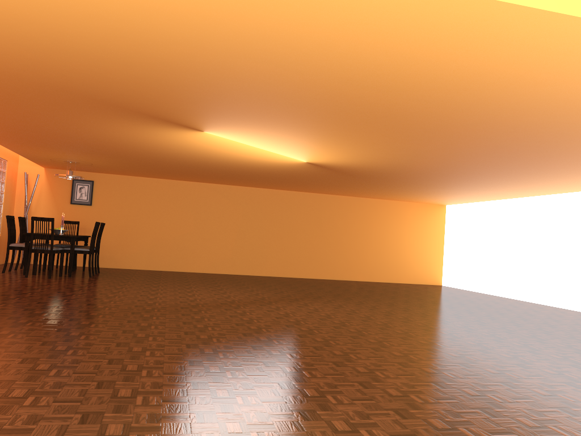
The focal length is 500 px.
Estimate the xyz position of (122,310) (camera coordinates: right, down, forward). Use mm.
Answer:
(-1479, 811, 4423)

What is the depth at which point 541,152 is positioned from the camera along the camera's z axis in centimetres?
479

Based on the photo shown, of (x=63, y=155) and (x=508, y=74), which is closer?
(x=508, y=74)

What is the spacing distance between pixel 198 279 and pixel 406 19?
6.43 m

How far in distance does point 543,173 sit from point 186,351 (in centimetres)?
483

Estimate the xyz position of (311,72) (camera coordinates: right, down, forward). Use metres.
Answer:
(0.12, -0.87, 3.00)

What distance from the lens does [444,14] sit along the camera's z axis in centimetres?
215

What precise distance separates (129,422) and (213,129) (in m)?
3.32

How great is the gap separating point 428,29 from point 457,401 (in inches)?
68.7

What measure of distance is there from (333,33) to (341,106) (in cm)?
127

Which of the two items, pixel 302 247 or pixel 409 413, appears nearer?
pixel 409 413

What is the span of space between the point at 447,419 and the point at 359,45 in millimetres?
1801

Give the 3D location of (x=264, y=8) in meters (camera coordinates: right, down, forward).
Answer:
(-0.12, -0.92, 2.22)

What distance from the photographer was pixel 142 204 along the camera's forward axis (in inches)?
368

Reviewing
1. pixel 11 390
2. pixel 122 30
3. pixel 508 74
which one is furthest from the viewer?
pixel 508 74

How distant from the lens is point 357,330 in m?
4.23

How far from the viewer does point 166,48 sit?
277cm

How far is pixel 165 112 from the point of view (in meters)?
4.22

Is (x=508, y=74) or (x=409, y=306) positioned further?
(x=409, y=306)

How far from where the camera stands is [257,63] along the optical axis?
2.92m

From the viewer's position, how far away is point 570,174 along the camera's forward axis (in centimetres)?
590

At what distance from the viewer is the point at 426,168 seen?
616cm

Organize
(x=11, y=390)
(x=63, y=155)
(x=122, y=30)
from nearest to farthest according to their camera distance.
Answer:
(x=11, y=390) < (x=122, y=30) < (x=63, y=155)
